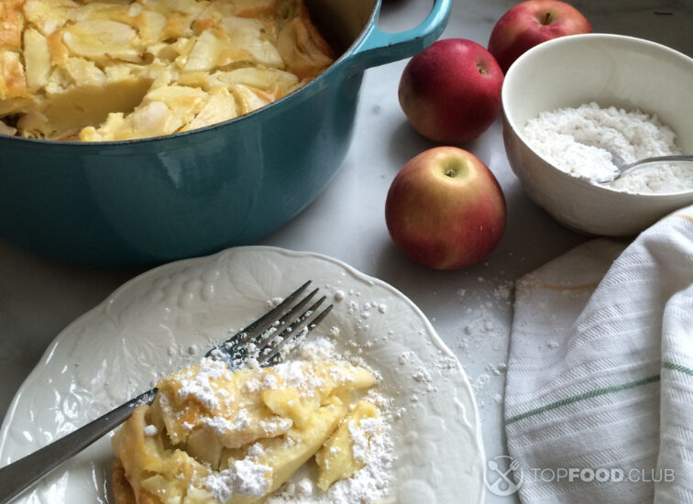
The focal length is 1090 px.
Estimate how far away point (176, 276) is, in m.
0.60
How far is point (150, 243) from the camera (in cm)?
59.5
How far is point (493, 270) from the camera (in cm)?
64.3
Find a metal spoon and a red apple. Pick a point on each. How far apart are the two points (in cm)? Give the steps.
Metal spoon: at (639, 162), depth ~ 62.9 cm
Red apple: at (445, 209), depth ~ 61.6 cm
Offset in the image plane ~ 11.6 cm
Depth offset = 62.9 - 61.6 = 1.3 cm
Straight-line distance = sqrt(offset in the image plane**2 + depth offset**2) = sqrt(11.6**2 + 1.3**2) = 11.7 cm
